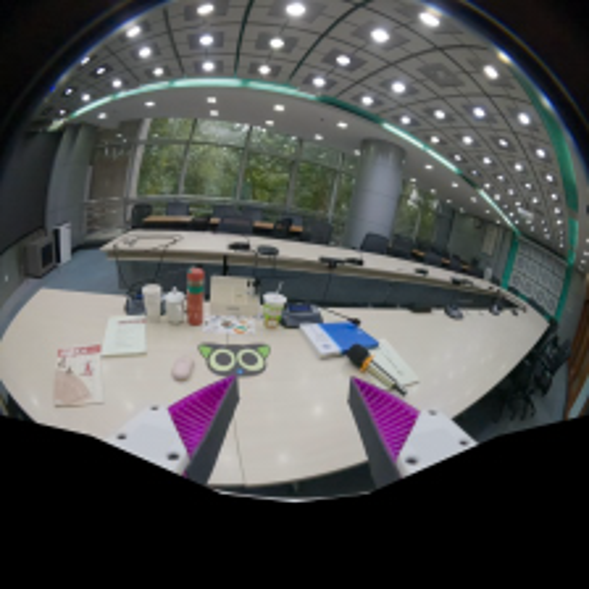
Let me know how far beyond the spot at pixel [456, 159] the spot at pixel [424, 185] sits along the viewing direction.
255.1 cm
Along the viewing direction, how far away is the spot at pixel [230, 432]?
46.1 cm
Taking 74 cm as the threshold, is the pale counter @ [277, 448] beyond it from the camera? Return a boolean.
False
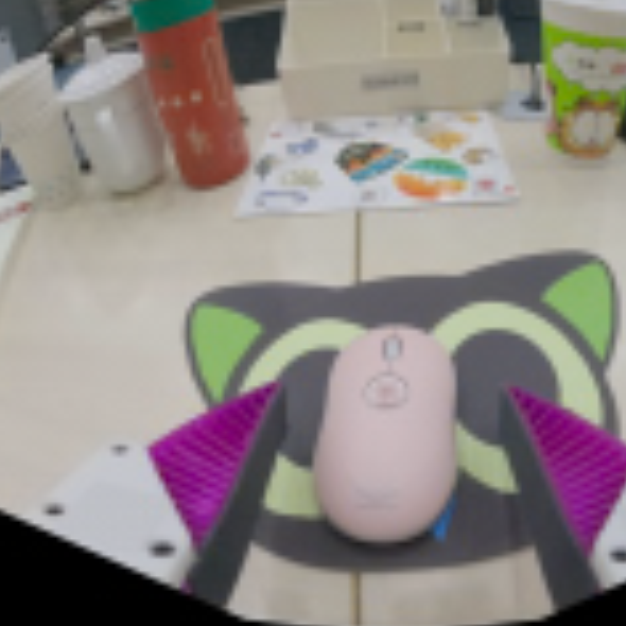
Along the viewing direction, how far away is the pink computer mouse @ [389, 437]?
17.2 cm
Taking 50 cm as the threshold, is the pale cup @ [591, 66] beyond it from the camera? Return a boolean.
False
